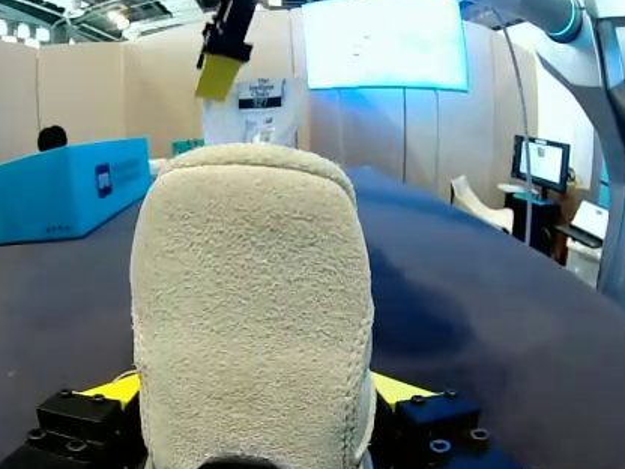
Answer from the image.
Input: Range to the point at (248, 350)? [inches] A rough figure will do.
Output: 3 in
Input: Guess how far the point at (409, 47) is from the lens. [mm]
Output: 1598 mm
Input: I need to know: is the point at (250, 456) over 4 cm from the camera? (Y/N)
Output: Y
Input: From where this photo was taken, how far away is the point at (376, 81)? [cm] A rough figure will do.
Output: 177 cm
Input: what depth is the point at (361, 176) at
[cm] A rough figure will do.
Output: 88 cm
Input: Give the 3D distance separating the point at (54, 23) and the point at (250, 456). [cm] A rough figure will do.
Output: 653 cm
